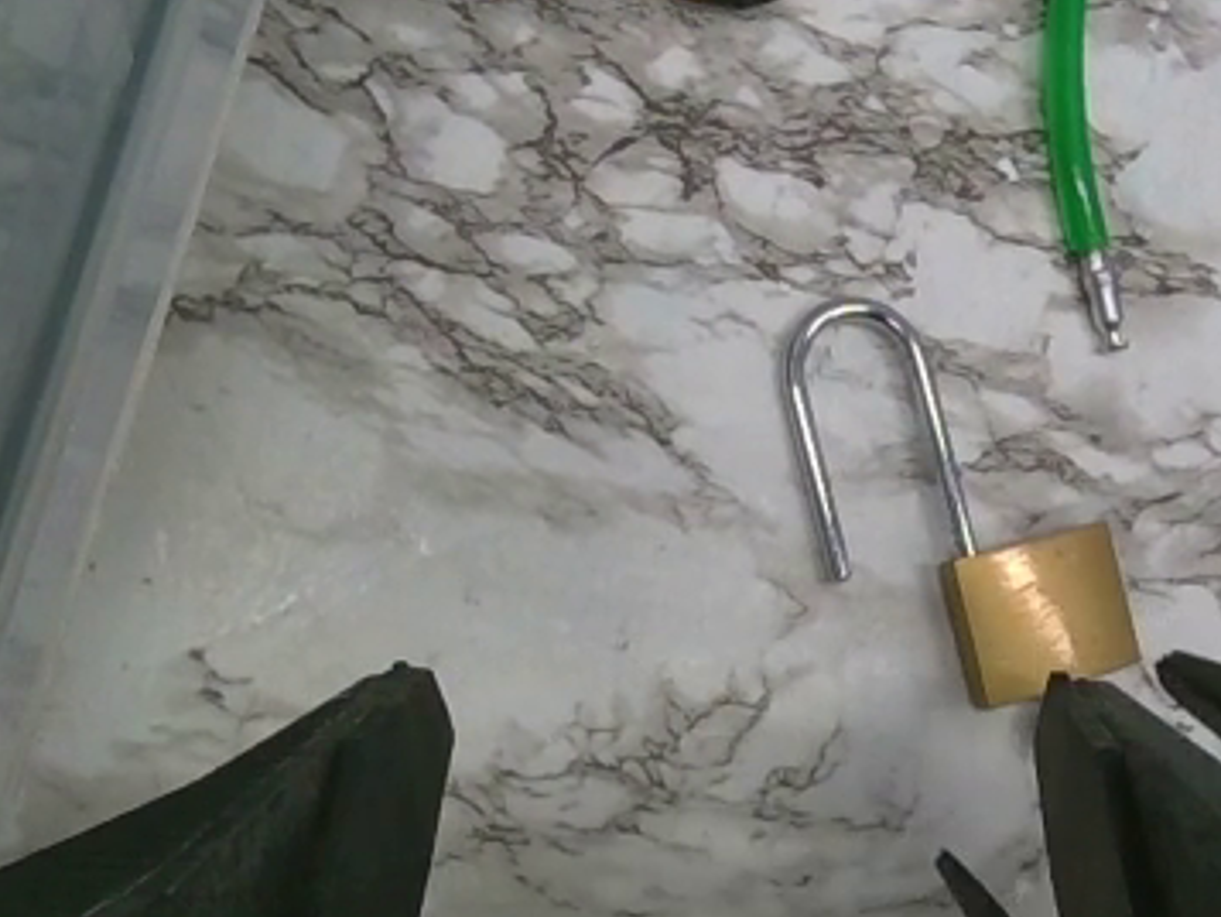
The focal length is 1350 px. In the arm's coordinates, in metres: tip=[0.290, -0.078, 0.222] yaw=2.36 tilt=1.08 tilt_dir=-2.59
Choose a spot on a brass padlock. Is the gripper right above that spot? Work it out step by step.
Brass padlock: at (1038, 610)
Spot straight below the gripper: (434, 735)
Gap right in the image ≈ 0.169 m
Gap up in the image ≈ 0.038 m
Image right, in the arm's axes = (cos(yaw), sin(yaw)) = (cos(2.36), sin(2.36)) = (-0.710, 0.704)
Image up, in the arm's axes = (-sin(yaw), cos(yaw)) = (-0.704, -0.710)
Move = gap right × image right + gap up × image up = 0.169 × (-0.710, 0.704) + 0.038 × (-0.704, -0.710) = (-0.147, 0.092) m
New position = tip + move = (0.290, -0.078) + (-0.147, 0.092) = (0.143, 0.014) m
Length of the move = √((-0.147)² + 0.092²) = 0.173 m
Lined up (within 0.02 m)? 0.173 ≥ 0.02, so no
